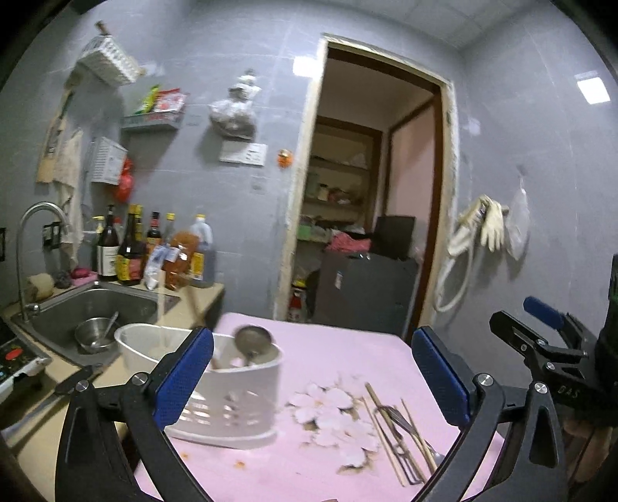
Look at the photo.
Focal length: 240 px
[request] In this picture, how far from the camera is the surface at <355, 132> (meters)?
[reply] about 2.07m
[request] Checking: how far is the surface at <391, 85> from my camera right now (meters)?
[reply] about 1.53m
[request] Tell me the distance from the camera to the surface at <395, 302>. Report lengths in meters.
[reply] about 1.42m
[request] does the camera sit more than 0.7m from the surface at <438, 412>
(Y/N)
[reply] N
[request] Along the viewing direction, how far away is the surface at <446, 307> (meters)?
[reply] about 0.95m
[request] Distance, the surface at <446, 307> to the surface at <391, 85> (meters)?
[reply] about 1.81m
